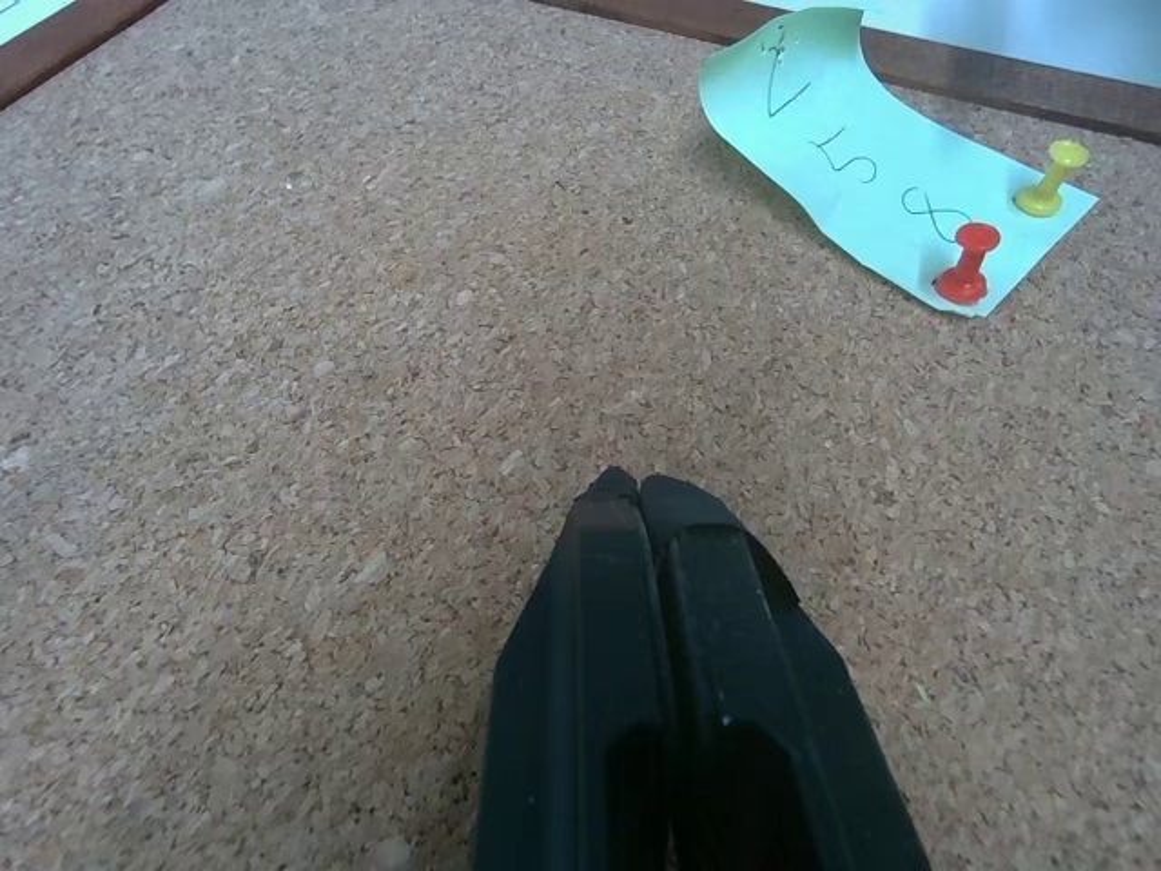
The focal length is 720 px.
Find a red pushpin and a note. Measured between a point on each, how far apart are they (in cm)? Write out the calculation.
Red pushpin: at (962, 285), depth ≈ 12.6 cm
Note: at (889, 182), depth ≈ 14.5 cm
Offset in the image plane ≈ 2.6 cm
Depth offset = 14.5 - 12.6 = 1.9 cm
Total distance = sqrt(offset in the image plane^2 + depth offset^2) = sqrt(2.6^2 + 1.9^2) = 3.2 cm
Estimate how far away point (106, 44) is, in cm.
17.5
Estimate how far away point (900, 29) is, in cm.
17.6
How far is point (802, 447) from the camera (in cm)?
11.2
